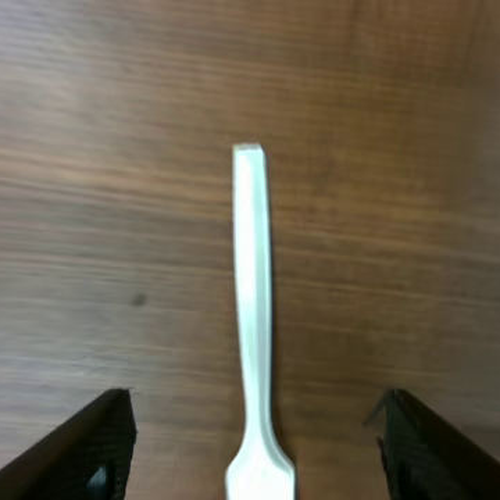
[request] How far away from the fingertips is the broad white spoon located at (259, 478)? Report lengths in centimetres. Digits only.
[reply] 9.8
